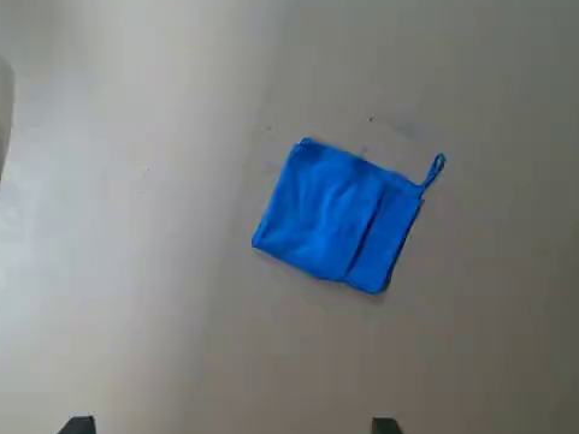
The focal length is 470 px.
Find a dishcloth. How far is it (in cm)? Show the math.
Pixel: (340, 215)
Edges: (280, 170), (409, 230)
Span in pixels = √((409 − 280)² + (230 − 170)²) = 142 px
Real span ≈ 17.3 cm
Distance = focal length × real span / span in pixels = 470 × 17.3 / 142 = 57.3 cm
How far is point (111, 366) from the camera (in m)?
0.612
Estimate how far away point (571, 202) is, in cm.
56.2
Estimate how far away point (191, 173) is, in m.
0.571
